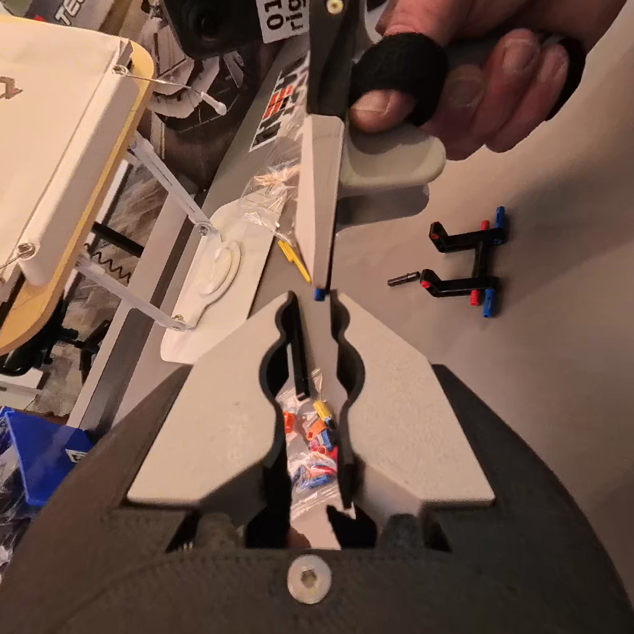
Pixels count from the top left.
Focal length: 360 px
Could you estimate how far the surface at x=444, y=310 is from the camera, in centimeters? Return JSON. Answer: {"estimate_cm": 22.4}
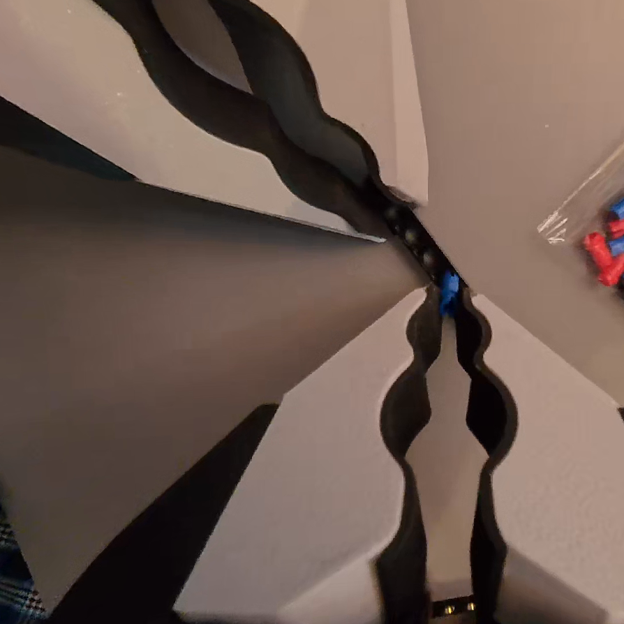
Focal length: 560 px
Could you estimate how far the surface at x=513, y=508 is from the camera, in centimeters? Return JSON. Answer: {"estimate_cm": 7.0}
